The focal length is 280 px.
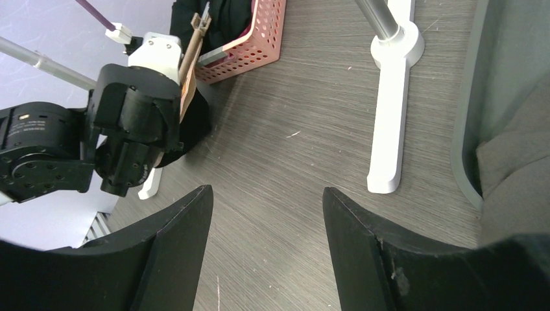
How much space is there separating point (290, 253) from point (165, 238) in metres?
0.31

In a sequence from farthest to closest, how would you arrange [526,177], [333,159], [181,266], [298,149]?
[298,149]
[333,159]
[526,177]
[181,266]

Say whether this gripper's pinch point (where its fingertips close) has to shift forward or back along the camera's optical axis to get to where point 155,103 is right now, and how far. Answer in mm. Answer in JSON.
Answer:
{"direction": "forward", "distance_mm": 105}

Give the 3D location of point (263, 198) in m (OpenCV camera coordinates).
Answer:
(-0.012, 0.060, 0.423)

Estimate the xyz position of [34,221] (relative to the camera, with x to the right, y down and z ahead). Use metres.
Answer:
(-0.568, 0.151, 0.663)

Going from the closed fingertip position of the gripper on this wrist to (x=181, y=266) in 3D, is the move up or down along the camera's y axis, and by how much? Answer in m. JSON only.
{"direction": "down", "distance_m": 0.021}

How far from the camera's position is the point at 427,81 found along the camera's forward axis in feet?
1.07

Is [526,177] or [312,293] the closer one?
[526,177]

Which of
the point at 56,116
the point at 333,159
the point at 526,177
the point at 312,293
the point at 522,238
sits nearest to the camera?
the point at 522,238

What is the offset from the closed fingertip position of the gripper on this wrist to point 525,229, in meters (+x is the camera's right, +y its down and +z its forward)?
(0.172, 0.029, 0.036)

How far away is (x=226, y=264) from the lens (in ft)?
1.41

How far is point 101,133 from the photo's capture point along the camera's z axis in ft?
0.84

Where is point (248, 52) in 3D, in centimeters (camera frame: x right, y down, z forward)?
(-4.0, -18.0, 47.3)

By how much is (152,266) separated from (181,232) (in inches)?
0.92

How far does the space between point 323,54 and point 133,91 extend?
0.974ft

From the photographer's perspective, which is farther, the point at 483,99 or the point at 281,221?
the point at 281,221

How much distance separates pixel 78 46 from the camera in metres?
0.61

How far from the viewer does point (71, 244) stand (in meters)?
0.74

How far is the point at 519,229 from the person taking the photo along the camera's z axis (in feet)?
0.61

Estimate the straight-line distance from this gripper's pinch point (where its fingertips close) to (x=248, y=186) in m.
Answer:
0.30

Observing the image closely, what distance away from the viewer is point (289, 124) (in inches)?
17.18

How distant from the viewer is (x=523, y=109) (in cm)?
22.7

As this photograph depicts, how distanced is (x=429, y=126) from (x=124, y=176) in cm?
33.2

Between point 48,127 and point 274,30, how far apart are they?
36.4 cm

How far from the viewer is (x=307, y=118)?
41.8cm

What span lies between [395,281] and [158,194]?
0.61 m

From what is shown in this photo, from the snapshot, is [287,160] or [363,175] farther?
[287,160]
